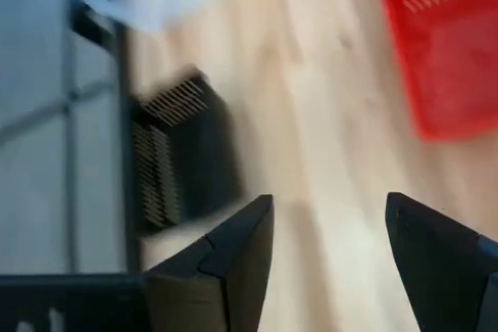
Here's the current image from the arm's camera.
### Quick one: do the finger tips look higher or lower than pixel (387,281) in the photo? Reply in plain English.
The finger tips are higher in the photo.

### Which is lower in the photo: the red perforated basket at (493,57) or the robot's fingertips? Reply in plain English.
In the photo, the robot's fingertips appear lower than the red perforated basket at (493,57).

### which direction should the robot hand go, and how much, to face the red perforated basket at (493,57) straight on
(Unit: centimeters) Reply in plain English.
Needs 16.0 cm to the right and 3.4 cm up to point at the red perforated basket.

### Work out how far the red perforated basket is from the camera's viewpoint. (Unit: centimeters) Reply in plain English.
It's 28.7 cm away.

